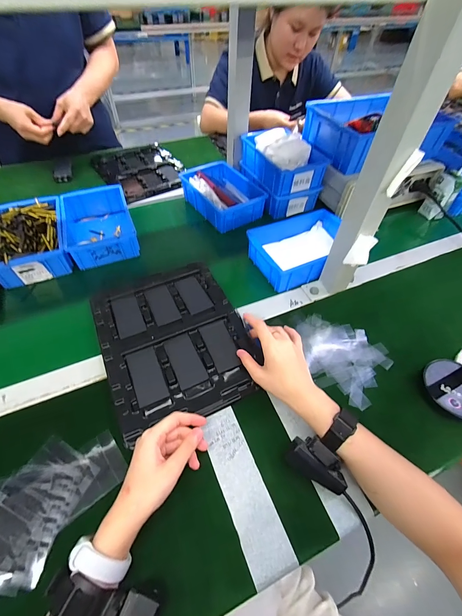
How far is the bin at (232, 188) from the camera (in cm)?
70.0
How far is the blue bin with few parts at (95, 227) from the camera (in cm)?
61.3
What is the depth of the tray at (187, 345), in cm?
45.5
